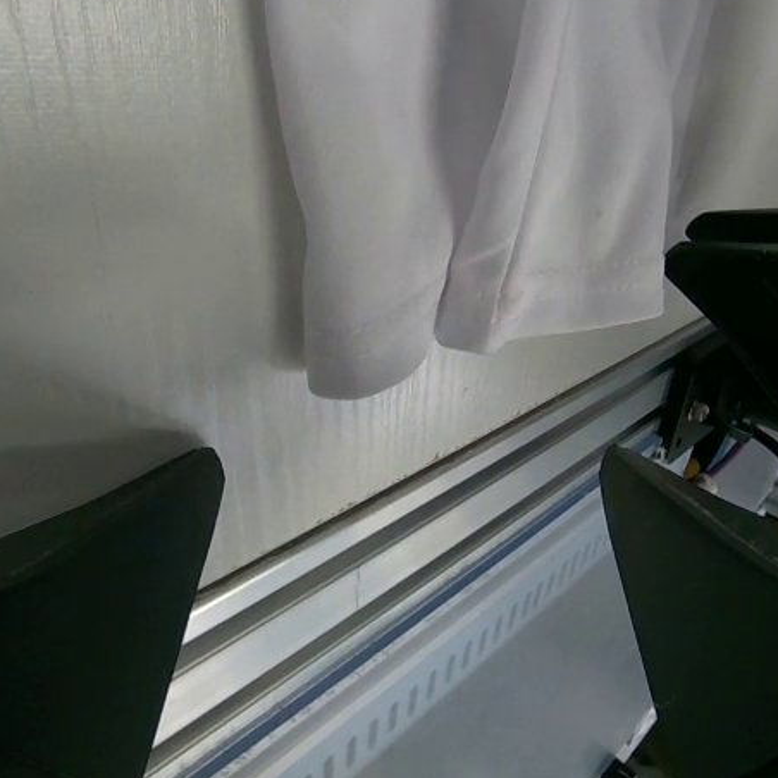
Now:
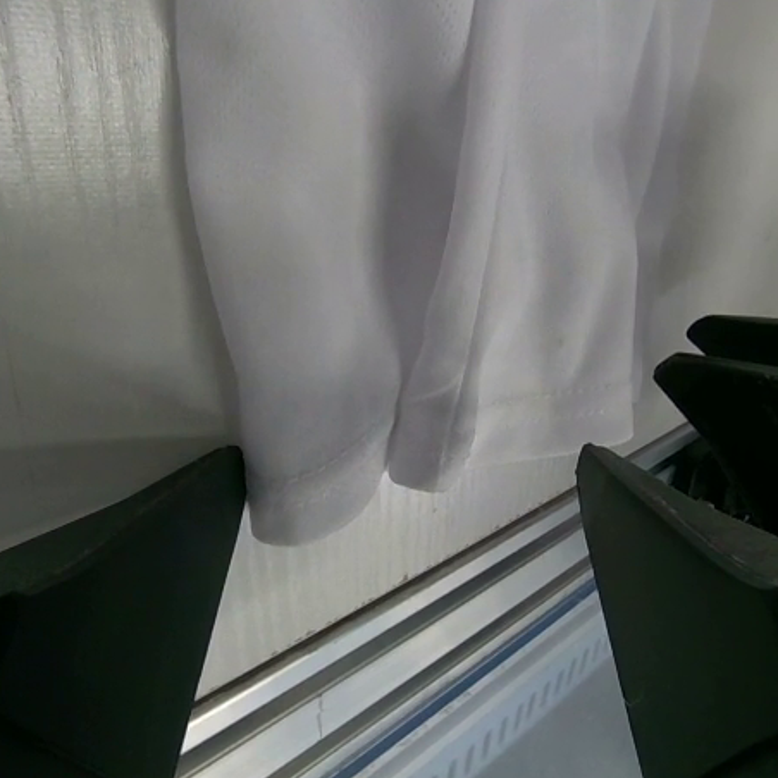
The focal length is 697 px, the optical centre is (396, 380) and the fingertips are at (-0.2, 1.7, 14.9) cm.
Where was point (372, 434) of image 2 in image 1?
[426, 294]
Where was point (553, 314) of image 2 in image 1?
[592, 186]
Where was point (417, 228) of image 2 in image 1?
[471, 88]
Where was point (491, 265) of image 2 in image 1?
[548, 124]
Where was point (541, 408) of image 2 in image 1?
[577, 282]
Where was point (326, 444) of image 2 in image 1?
[386, 298]
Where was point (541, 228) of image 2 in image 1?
[587, 97]
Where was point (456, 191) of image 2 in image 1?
[520, 40]
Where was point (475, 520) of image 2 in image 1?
[500, 404]
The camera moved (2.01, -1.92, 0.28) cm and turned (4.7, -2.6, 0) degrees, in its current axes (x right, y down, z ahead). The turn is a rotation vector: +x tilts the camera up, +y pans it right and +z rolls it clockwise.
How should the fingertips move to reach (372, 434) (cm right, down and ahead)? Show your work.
Same point in image 1: (426, 294)
Lens distortion: small
With the camera's turn undone = (426, 294) rotated by (-4.7, 2.6, 0) degrees = (457, 351)
Disparity in x = 457 − 372 = 85 px
Pixels from centre = 457 − 396 = 61 px
Depth = (focal length × move right − pixels from centre × move ahead) / disparity = (697 × 2.01 − 61 × 0.28) / 85 = (1400.97 − 17.08) / 85 = 1383.89 / 85 = 16.3 cm
Right of the camera = (x − centre x) × depth / focal length = (372 − 396) × 16.3 / 697 = -0.6 cm
Down from the camera = (y − centre y) × depth / focal length = (434 − 380) × 16.3 / 697 = 1.3 cm
From the fingertips = (right, down, depth) − fingertips = (-0.6, 1.3, 16.3) − (-0.2, 1.7, 14.9) = (-0.4, -0.4, 1.4) cm
Would the fingertips close on that exact spot? maybe
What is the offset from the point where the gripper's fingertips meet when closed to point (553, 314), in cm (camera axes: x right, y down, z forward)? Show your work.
Same point in image 1: (592, 186)
Lens distortion: small
With the camera's turn undone = (592, 186) rotated by (-4.7, 2.6, 0) degrees = (622, 244)
Disparity in y = 244 − 314 = -70 px
Pixels from centre = 244 − 380 = -136 px
Depth = (focal length × move down − pixels from centre × move ahead) / disparity = (697 × (-1.92) − (-136) × 0.28) / (-70) = (-1338.24 − (-38.08)) / (-70) = -1300.16 / (-70) = 18.6 cm
Right of the camera = (x − centre x) × depth / focal length = (553 − 396) × 18.6 / 697 = 4.2 cm
Down from the camera = (y − centre y) × depth / focal length = (314 − 380) × 18.6 / 697 = -1.8 cm
From the fingertips = (right, down, depth) − fingertips = (4.2, -1.8, 18.6) − (-0.2, 1.7, 14.9) = (4.4, -3.5, 3.7) cm
Would the fingertips close on that exact spot? no
